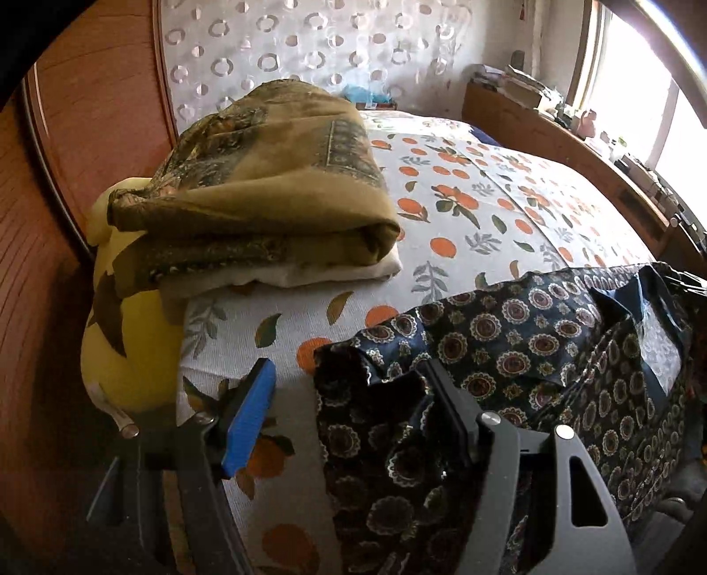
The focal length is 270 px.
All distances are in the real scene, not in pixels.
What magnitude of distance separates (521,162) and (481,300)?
0.348m

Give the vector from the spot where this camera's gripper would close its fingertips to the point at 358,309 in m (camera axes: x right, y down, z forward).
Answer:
(0.007, -0.028, 0.018)

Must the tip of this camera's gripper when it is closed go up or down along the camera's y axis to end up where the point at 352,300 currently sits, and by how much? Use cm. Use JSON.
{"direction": "up", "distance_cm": 3.3}

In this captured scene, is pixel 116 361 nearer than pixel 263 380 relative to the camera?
No

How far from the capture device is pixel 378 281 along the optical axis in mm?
162

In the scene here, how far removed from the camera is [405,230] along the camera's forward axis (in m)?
0.193

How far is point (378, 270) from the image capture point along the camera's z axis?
15.4 cm

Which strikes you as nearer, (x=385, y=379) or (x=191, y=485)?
(x=191, y=485)

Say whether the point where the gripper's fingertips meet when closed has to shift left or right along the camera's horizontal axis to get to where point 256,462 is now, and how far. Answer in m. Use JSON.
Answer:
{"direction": "left", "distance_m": 0.038}

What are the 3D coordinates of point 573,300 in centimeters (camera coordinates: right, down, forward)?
(16.0, 0.2, 14.3)

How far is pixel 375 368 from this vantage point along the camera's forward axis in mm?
110

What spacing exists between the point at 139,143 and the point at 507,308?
39.00 inches

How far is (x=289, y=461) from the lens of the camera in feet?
0.323

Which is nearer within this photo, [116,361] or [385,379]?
[385,379]

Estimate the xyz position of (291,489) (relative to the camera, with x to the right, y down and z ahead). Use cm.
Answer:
(-2.2, 7.9, 9.1)

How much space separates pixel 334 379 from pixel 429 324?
0.056 metres

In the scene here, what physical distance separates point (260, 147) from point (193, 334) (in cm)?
13.8

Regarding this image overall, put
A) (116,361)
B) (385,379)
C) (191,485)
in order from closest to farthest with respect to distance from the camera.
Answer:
(191,485)
(385,379)
(116,361)

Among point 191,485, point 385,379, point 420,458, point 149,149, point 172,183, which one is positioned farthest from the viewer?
point 149,149

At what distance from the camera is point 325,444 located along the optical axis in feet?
0.329

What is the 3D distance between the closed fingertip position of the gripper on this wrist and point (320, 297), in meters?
0.043

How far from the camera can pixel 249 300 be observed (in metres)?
0.146

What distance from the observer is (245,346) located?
0.129 metres

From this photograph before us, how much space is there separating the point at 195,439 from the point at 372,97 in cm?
205.7

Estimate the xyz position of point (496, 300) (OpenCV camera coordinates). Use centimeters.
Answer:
(8.5, 0.2, 13.9)

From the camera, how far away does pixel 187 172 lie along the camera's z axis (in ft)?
0.532

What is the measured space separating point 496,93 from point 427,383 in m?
2.235
